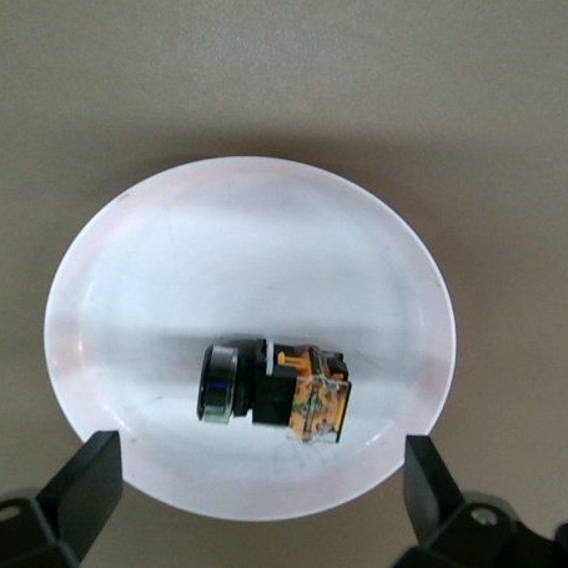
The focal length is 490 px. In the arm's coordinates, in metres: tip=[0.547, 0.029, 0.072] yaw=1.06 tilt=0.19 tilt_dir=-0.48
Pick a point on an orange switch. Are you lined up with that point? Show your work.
Orange switch: at (272, 391)
Where the gripper would land: (271, 375)
Error right in the picture ≈ 0.001 m
Error up in the picture ≈ -0.008 m
Picture right, in the arm's axes = (cos(yaw), sin(yaw)) = (cos(1.06), sin(1.06)) = (0.489, 0.872)
Picture up, in the arm's axes = (-sin(yaw), cos(yaw)) = (-0.872, 0.489)
Move = error right · picture right + error up · picture up = 0.001 · (0.489, 0.872) + (-0.008) · (-0.872, 0.489) = (0.007, -0.003) m
Target = tip + move = (0.547, 0.029) + (0.007, -0.003) = (0.554, 0.026) m
Length of the move = √(0.007² + (-0.003)²) = 0.008 m
Lined up (within 0.02 m)? 0.008 < 0.02, so yes
